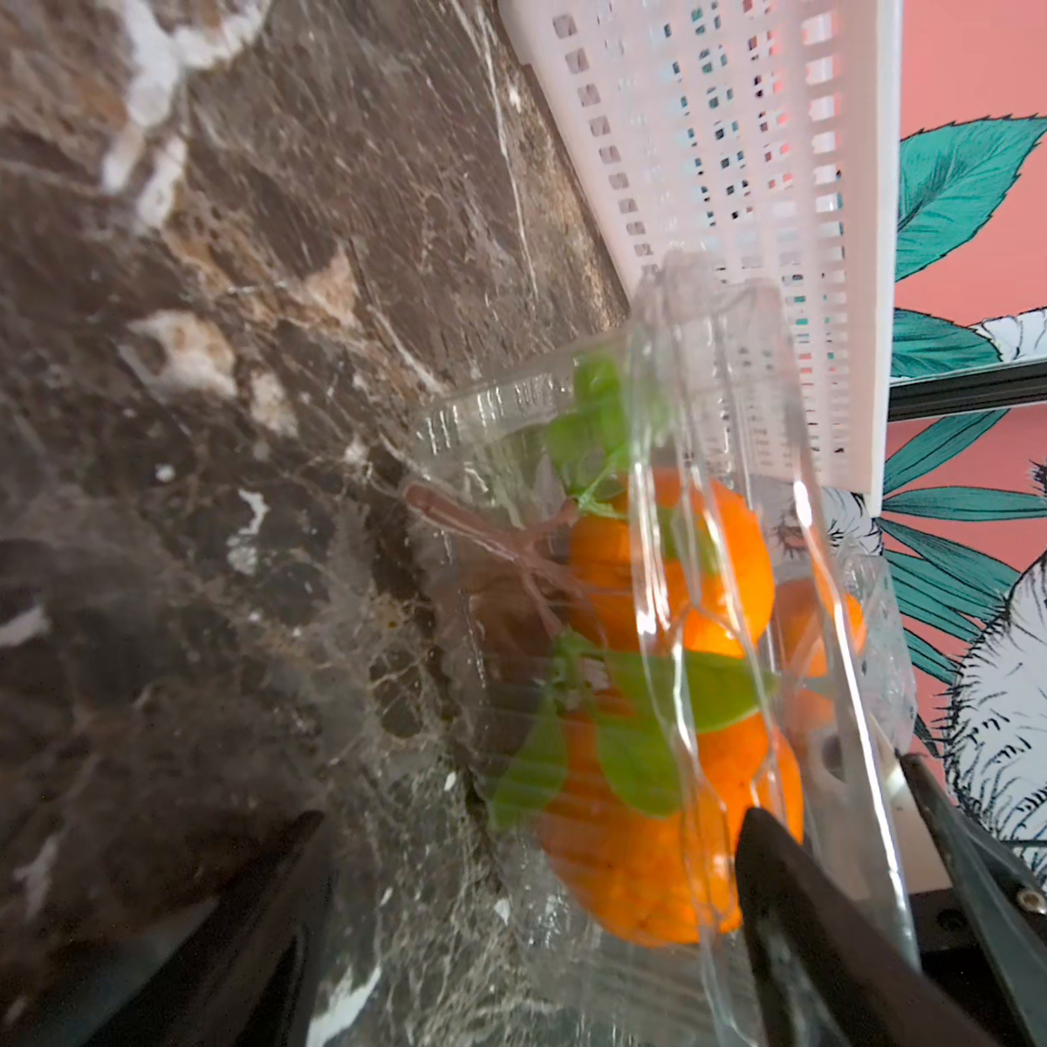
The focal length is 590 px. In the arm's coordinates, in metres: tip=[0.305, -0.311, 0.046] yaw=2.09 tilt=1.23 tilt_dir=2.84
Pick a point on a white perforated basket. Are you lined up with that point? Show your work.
White perforated basket: pixel (725, 106)
Where the gripper would land if it went straight down: (371, 818)
Gap right in the image ≈ 0.079 m
Gap up in the image ≈ 0.191 m
Image right, in the arm's axes = (cos(yaw), sin(yaw)) = (cos(2.09), sin(2.09)) = (-0.496, 0.868)
Image up, in the arm's axes = (-sin(yaw), cos(yaw)) = (-0.868, -0.496)
Move = gap right × image right + gap up × image up = 0.079 × (-0.496, 0.868) + 0.191 × (-0.868, -0.496) = (-0.205, -0.026) m
Target = tip + move = (0.305, -0.311) + (-0.205, -0.026) = (0.100, -0.337) m
Distance to move = √((-0.205)² + (-0.026)²) = 0.207 m
Lined up (within 0.02 m)? 0.207 ≥ 0.02, so no
